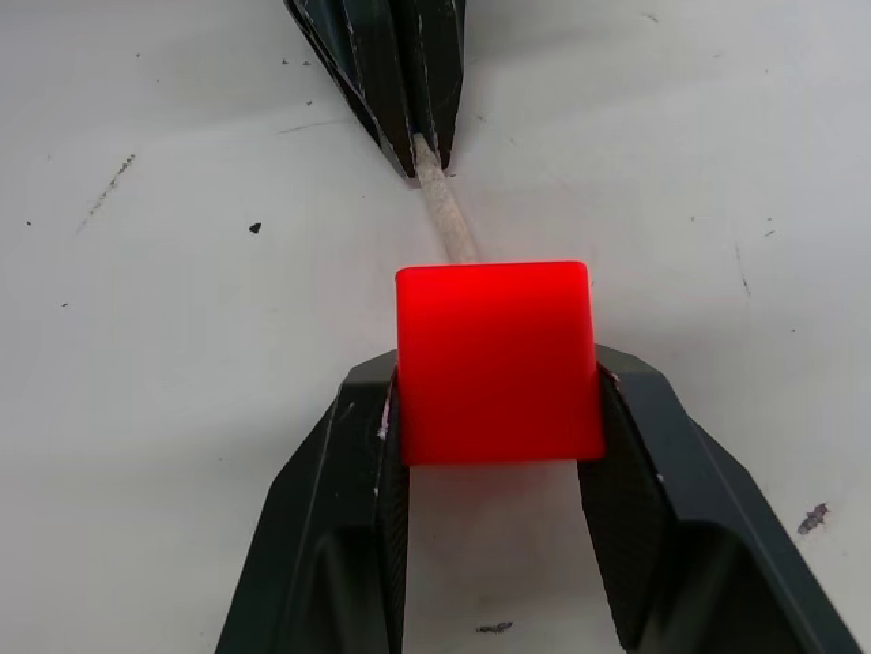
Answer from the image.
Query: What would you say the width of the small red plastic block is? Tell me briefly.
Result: The breadth of the small red plastic block is about 2.9 centimetres.
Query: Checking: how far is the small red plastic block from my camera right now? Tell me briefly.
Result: The distance between the lens and the small red plastic block is 7.9 centimetres.
